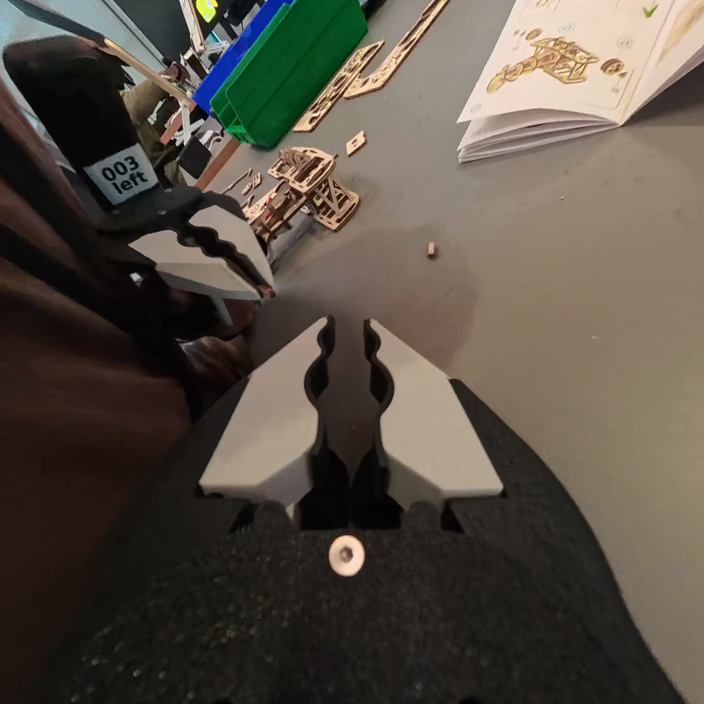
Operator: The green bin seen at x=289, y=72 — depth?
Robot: 50.0 cm, roughly.
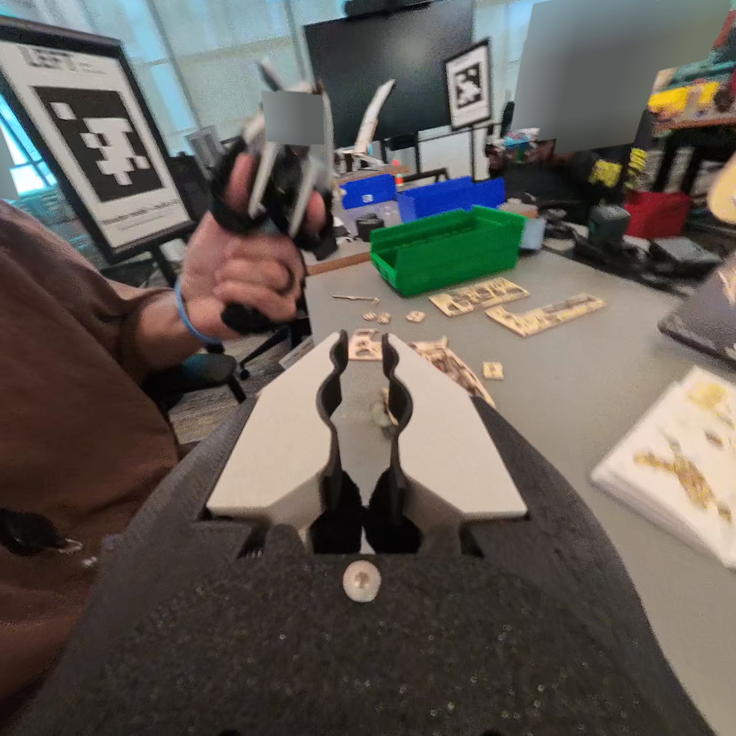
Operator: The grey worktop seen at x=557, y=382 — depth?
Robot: 39.4 cm, roughly.
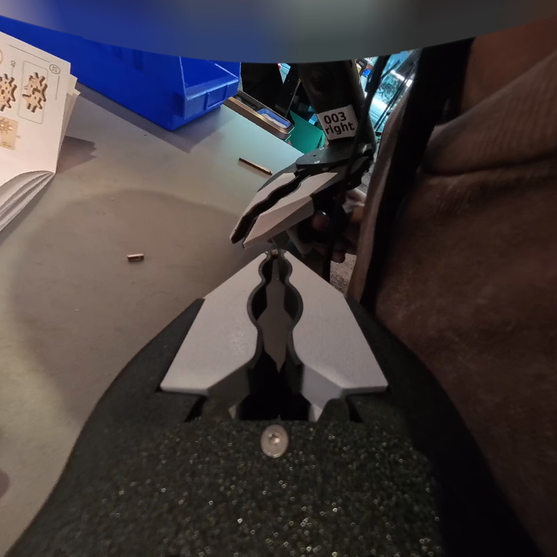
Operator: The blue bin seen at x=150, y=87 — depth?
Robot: 27.5 cm, roughly.
